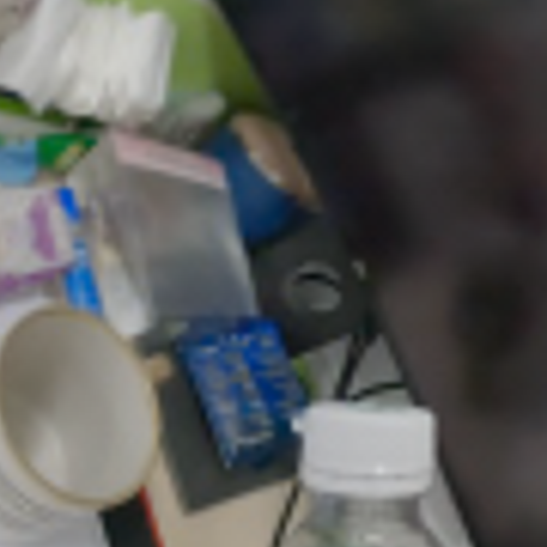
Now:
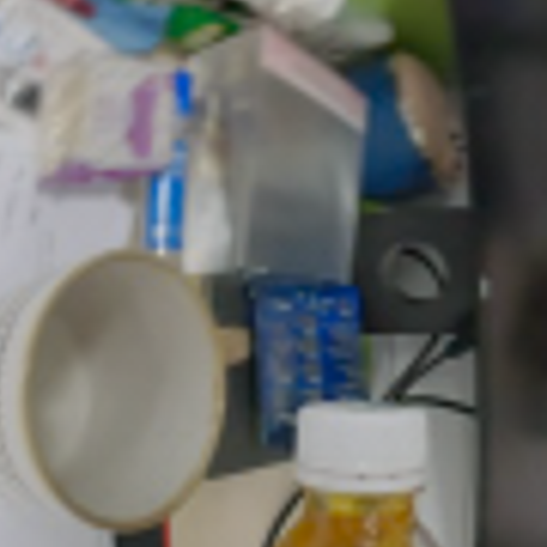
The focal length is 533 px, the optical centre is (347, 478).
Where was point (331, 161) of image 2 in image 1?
[208, 221]
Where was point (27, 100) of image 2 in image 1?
out of view
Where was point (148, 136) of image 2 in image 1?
[51, 242]
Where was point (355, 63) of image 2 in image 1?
[205, 137]
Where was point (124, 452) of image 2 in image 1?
[96, 473]
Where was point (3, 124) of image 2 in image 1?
out of view
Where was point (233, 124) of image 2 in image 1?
[116, 216]
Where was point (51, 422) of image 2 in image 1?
[36, 475]
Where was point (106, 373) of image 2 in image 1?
[69, 424]
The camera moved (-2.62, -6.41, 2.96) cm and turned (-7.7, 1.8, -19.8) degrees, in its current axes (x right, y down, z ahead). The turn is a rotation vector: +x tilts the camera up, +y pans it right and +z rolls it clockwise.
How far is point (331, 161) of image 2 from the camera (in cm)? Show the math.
Same point in image 1: (208, 221)
Lens distortion: too large to triangulate
Estimated depth ~ 29.5 cm
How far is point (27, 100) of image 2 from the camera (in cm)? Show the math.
Same point in image 1: out of view, so can't triangulate
Estimated depth ~ 14.7 cm
